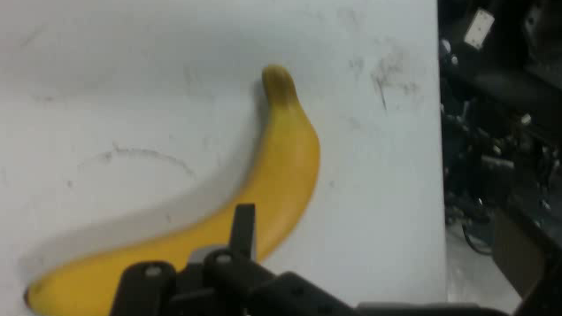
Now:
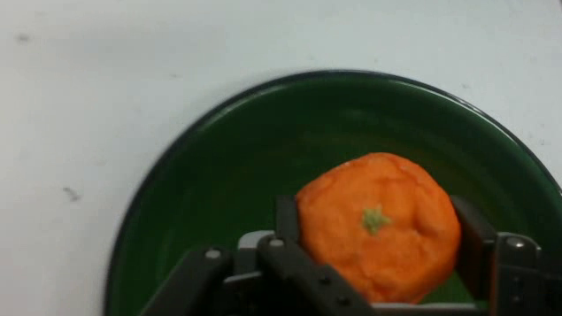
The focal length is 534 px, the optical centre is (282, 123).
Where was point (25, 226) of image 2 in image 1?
out of view
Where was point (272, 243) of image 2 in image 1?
on the gripper
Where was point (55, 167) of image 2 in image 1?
out of view
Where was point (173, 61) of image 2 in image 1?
out of view
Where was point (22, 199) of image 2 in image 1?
out of view
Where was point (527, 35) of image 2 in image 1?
out of view
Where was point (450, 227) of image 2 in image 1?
out of view
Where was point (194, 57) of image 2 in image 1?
out of view
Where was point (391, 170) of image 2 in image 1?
out of view
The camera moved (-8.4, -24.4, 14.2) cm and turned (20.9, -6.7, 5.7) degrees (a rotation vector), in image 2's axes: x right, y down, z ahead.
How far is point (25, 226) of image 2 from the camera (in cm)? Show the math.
Same point in image 1: out of view, so can't triangulate
Depth ≈ 27.8 cm
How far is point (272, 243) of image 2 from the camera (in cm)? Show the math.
Same point in image 1: it moves with the camera, so can't triangulate
Depth ≈ 13.1 cm
